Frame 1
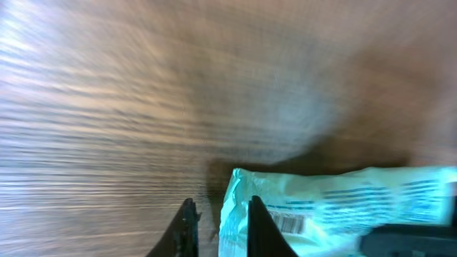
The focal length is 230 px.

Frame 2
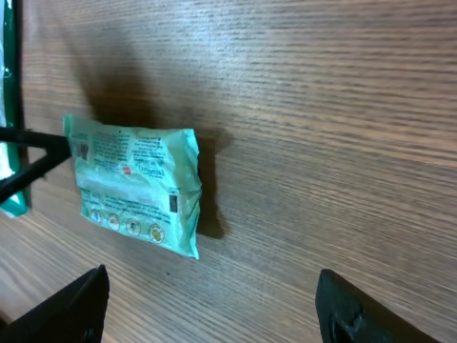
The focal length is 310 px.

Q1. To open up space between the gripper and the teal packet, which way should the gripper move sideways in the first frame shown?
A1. left

